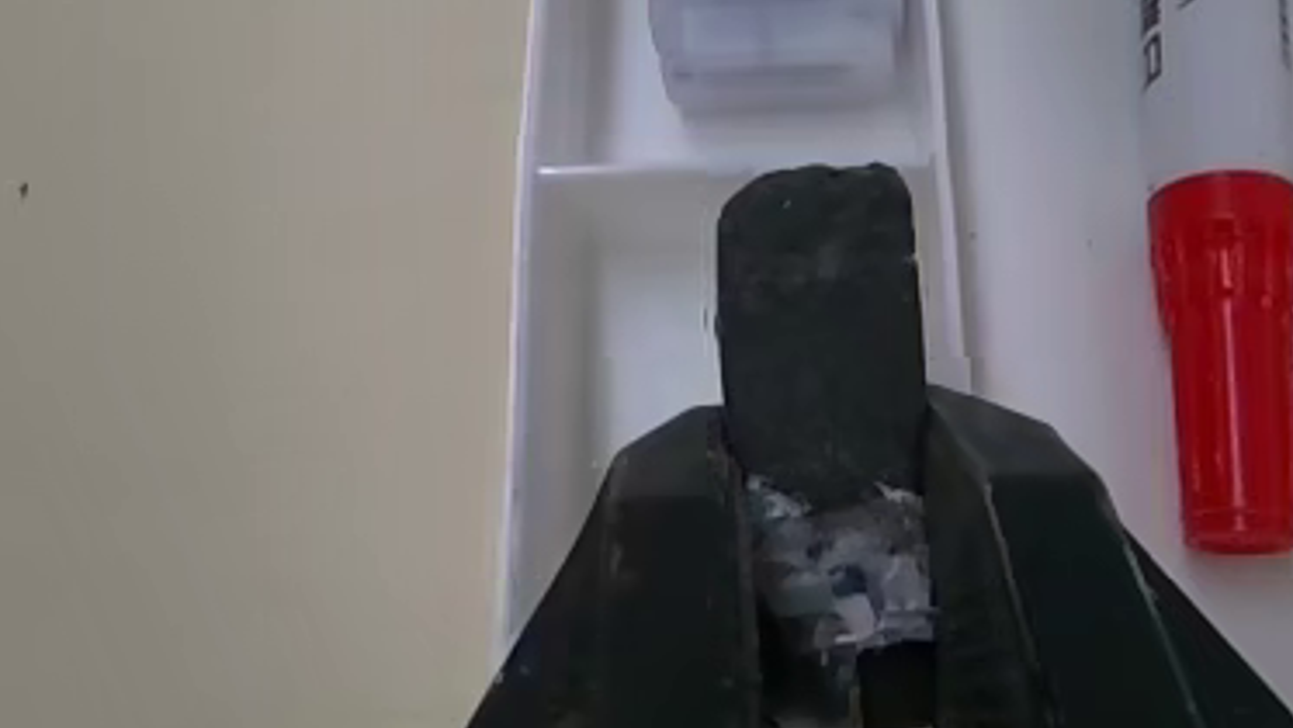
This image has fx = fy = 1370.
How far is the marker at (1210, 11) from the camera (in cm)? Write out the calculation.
Real size ≈ 1.3 cm
Edge pixels: (1141, 15), (1283, 8)
Size in the image = √((1283 − 1141)² + (15 − 8)²) = 142 px
Distance = focal length × real size ÷ size in the image = 1370 × 1.3 ÷ 142 = 12.5 cm
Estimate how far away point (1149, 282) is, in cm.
13.1
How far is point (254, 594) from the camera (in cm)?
12.9
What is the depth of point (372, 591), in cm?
12.8
